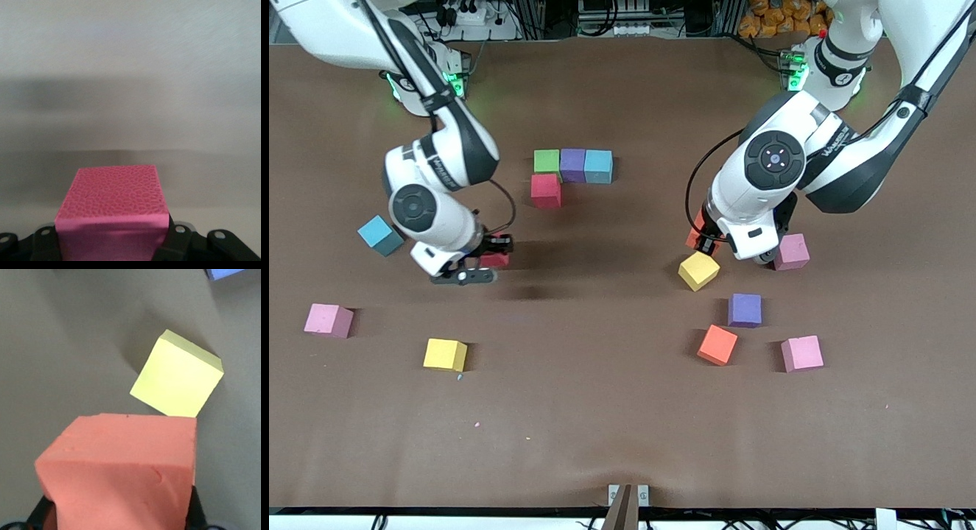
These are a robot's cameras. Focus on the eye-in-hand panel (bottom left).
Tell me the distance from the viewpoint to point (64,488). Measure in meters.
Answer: Estimated at 0.133 m.
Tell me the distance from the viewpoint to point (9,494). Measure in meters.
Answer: Estimated at 0.451 m.
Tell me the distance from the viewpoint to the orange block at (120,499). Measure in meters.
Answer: Estimated at 0.128 m.
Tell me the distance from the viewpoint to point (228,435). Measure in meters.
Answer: Estimated at 0.367 m.
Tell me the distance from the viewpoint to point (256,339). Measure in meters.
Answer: Estimated at 0.328 m.
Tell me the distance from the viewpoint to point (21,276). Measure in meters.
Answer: Estimated at 0.354 m.
